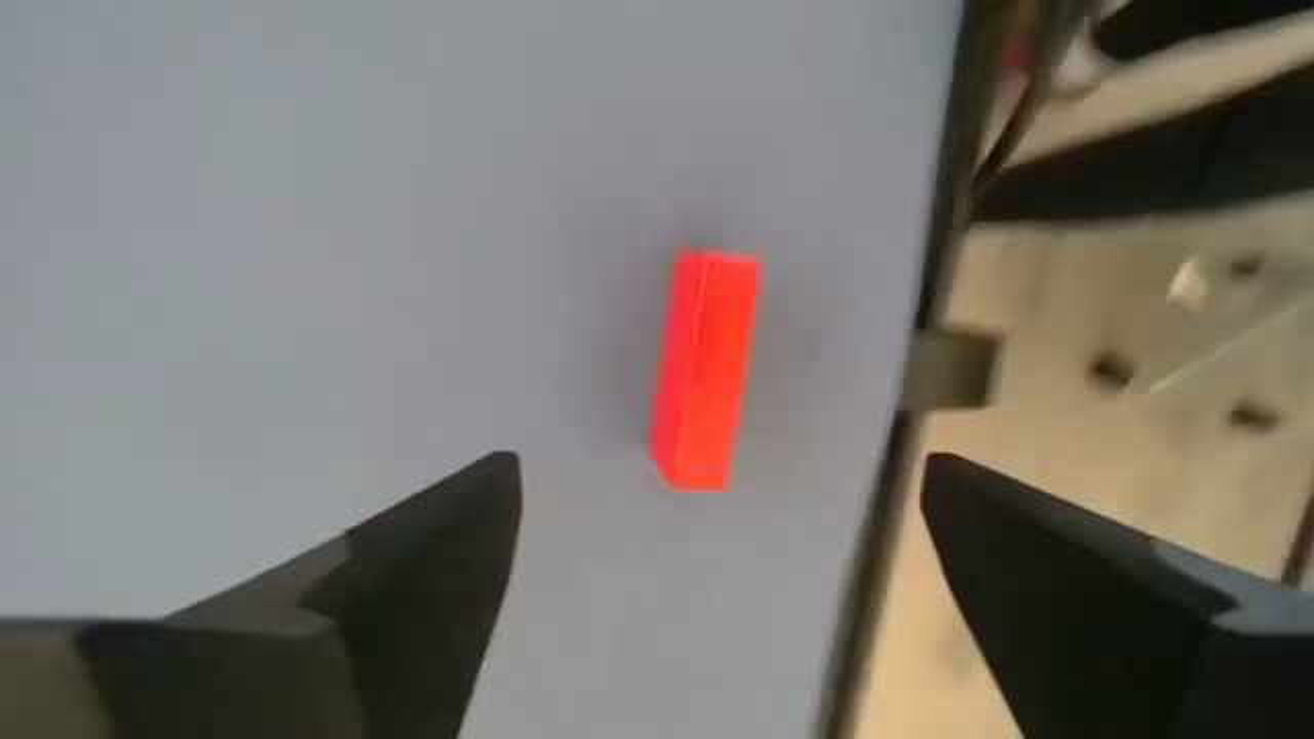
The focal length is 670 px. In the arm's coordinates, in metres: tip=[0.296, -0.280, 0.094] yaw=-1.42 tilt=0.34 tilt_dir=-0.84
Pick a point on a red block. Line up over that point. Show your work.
Red block: at (705, 370)
Spot straight below the gripper: (611, 393)
Gap right in the picture ≈ 0.021 m
Gap up in the picture ≈ 0.009 m
Picture right, in the arm's axes = (cos(yaw), sin(yaw)) = (cos(-1.42), sin(-1.42)) = (0.150, -0.989)
Picture up, in the arm's axes = (-sin(yaw), cos(yaw)) = (0.989, 0.150)
Move = gap right × picture right + gap up × picture up = 0.021 × (0.150, -0.989) + 0.009 × (0.989, 0.150) = (0.012, -0.019) m
Goal = tip + move = (0.296, -0.280) + (0.012, -0.019) = (0.308, -0.299) m
Distance to move = √(0.012² + (-0.019)²) = 0.022 m
Lined up before moving (within 0.02 m)? 0.022 ≥ 0.02, so no
